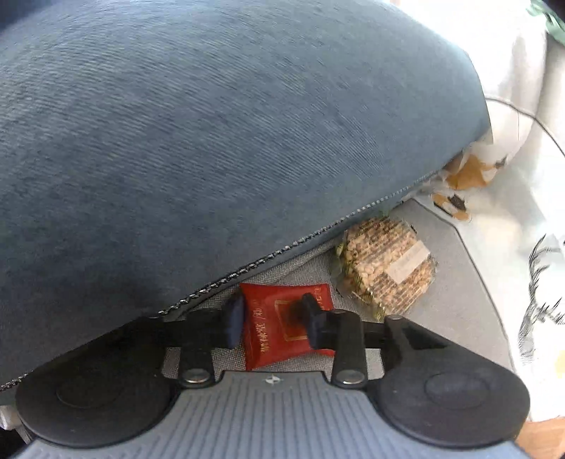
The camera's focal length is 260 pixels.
Question: How far is the blue cushion at (212, 140) away from the grey sofa seat at (449, 281)?
Answer: 259 millimetres

Question: What's the depth of the red snack packet at (282, 327) in this frame?
Answer: 148 millimetres

Question: Say the depth of the blue cushion at (212, 140).
Answer: 64 millimetres

Question: From where this photo was taken, how far away is the grey sofa seat at (449, 281)?
Answer: 221 millimetres

